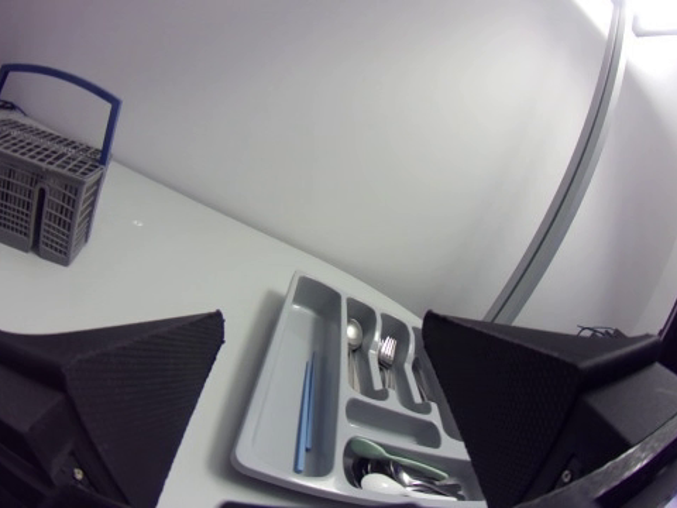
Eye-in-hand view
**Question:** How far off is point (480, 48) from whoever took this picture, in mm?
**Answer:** 684 mm

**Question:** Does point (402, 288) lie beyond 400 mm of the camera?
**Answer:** yes

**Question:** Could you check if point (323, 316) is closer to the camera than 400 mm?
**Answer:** no

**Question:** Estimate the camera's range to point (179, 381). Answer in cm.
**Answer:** 7.1 cm

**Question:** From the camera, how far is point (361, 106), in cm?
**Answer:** 72.1 cm

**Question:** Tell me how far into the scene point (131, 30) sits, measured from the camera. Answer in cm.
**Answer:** 56.6 cm

